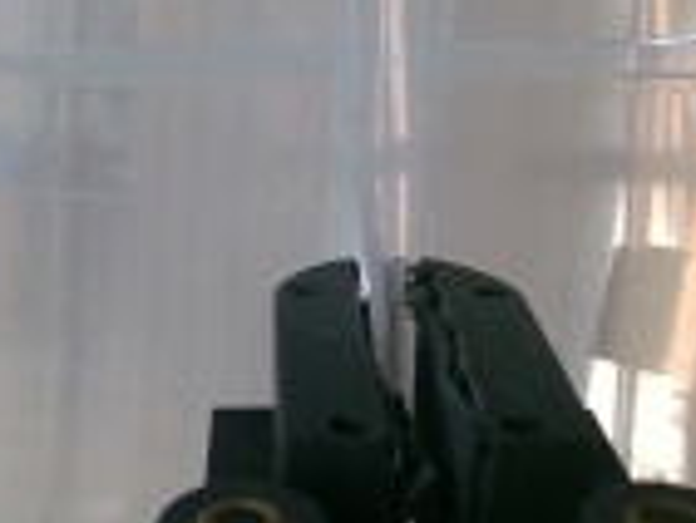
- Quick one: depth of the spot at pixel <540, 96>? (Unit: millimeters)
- 296 mm
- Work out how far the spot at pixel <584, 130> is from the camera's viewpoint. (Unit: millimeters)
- 291 mm
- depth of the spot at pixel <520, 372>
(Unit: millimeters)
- 89 mm
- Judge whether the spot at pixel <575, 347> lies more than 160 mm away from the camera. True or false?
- true
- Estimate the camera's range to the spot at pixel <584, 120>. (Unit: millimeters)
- 291 mm
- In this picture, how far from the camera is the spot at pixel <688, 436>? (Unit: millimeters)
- 281 mm
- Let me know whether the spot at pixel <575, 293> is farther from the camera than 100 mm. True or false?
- true
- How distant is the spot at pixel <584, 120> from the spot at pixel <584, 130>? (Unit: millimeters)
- 3 mm
